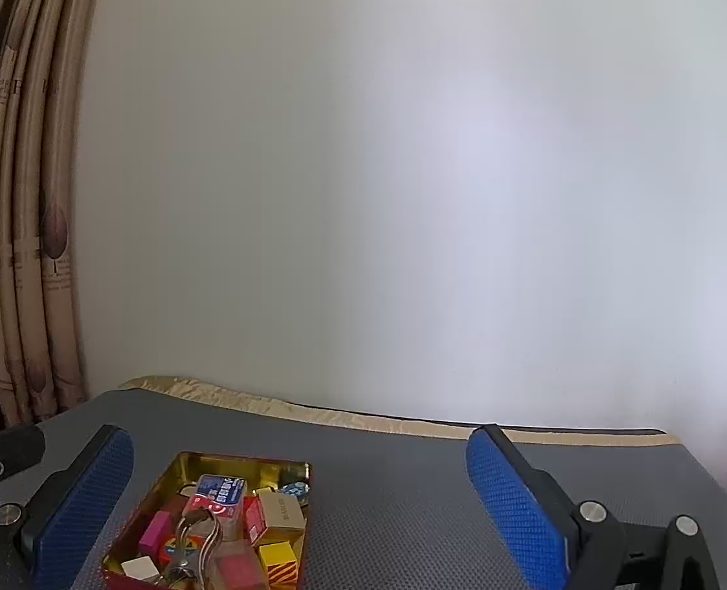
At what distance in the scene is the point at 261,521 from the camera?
0.32 m

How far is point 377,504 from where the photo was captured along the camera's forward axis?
0.46 m

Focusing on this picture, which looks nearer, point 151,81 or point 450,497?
point 450,497

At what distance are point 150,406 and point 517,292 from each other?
722 mm

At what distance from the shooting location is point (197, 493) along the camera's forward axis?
0.38 m

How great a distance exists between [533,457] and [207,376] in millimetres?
675

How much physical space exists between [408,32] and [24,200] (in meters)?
0.93

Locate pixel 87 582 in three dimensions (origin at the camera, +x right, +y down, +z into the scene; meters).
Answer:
(-0.253, 0.280, 0.234)

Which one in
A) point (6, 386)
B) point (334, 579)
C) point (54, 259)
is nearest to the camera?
point (334, 579)

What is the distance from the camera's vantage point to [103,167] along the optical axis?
2.560 feet

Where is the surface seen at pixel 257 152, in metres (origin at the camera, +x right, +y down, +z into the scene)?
(-0.200, -0.281, 0.722)

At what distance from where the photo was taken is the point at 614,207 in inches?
25.01

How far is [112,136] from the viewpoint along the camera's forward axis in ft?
2.52

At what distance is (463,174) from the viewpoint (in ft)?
2.21

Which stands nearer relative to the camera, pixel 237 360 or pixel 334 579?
pixel 334 579

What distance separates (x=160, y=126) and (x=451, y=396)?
838 mm

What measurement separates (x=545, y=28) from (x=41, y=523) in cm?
91.3

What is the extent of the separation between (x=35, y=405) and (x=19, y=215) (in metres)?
0.48

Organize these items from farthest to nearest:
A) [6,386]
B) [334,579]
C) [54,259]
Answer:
1. [54,259]
2. [6,386]
3. [334,579]

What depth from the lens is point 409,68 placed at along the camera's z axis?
25.83 inches

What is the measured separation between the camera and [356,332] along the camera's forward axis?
2.430ft

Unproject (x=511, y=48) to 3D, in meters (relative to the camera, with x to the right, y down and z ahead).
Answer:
(0.302, -0.468, 0.620)
